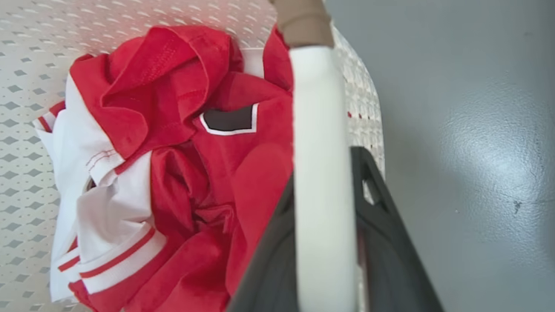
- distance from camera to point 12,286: 9 in
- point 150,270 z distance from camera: 7 in
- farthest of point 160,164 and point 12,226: point 12,226
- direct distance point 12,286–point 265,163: 7 in
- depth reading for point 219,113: 7 in
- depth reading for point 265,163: 6 in
